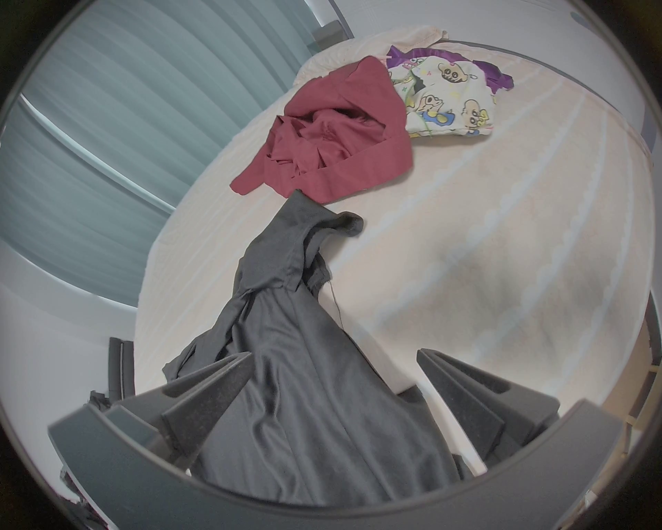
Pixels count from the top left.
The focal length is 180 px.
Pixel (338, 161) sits 23 centimeters from the camera.
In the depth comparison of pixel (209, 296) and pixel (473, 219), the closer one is pixel (473, 219).
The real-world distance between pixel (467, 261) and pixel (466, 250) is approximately 1 centimeter.
